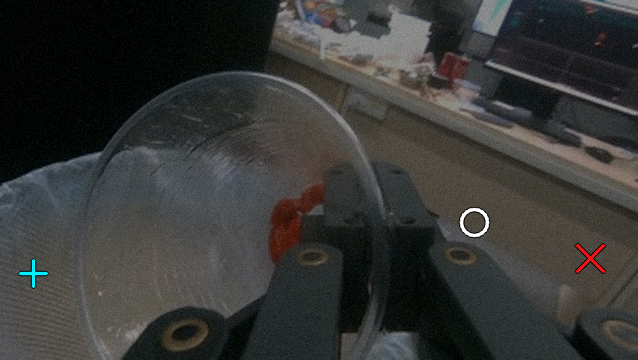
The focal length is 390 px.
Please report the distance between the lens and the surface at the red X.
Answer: 4.4 feet
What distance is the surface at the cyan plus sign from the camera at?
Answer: 0.8 feet
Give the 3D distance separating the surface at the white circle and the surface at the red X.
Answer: 1.3 feet
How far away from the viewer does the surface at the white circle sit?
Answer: 5.1 feet
